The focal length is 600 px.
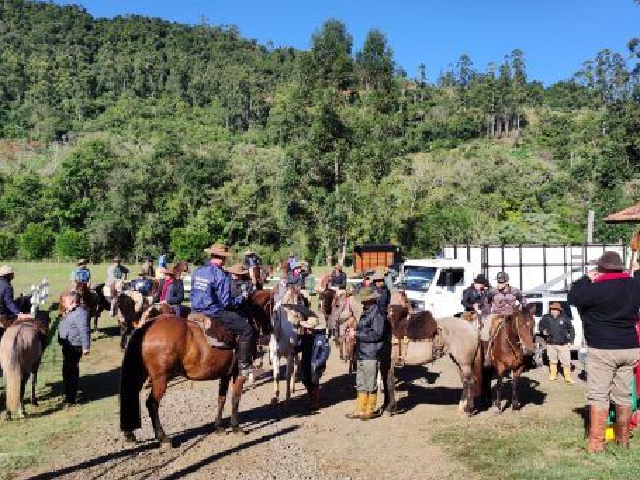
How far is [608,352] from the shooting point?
637cm

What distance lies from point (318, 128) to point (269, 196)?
7053mm

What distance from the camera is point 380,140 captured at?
43914 mm

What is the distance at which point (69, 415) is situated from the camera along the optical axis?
8781 mm

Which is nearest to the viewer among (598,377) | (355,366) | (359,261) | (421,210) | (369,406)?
(598,377)

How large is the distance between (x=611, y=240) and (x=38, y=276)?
97.8 feet

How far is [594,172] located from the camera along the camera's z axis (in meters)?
42.3

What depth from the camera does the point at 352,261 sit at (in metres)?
37.3

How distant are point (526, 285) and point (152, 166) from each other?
104 ft

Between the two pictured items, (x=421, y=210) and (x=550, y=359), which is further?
(x=421, y=210)

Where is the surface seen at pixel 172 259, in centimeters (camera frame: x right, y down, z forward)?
(-968, 127, 3968)

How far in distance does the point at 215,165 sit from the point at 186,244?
7237 millimetres

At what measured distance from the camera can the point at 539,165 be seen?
5171 cm

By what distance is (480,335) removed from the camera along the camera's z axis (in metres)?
8.95

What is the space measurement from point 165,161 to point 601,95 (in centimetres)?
4670

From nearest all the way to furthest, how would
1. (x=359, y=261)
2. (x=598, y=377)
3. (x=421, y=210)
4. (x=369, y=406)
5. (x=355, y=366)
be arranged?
(x=598, y=377)
(x=369, y=406)
(x=355, y=366)
(x=359, y=261)
(x=421, y=210)

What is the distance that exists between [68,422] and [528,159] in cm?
5306

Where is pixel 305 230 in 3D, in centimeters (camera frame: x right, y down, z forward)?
(-89, -64, 3816)

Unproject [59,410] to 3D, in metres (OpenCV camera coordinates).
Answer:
(-3.88, 2.53, 9.10)

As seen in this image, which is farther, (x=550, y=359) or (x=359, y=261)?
(x=359, y=261)

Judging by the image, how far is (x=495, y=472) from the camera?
20.9 ft

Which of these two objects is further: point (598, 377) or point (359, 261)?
point (359, 261)

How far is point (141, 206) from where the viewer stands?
136 ft
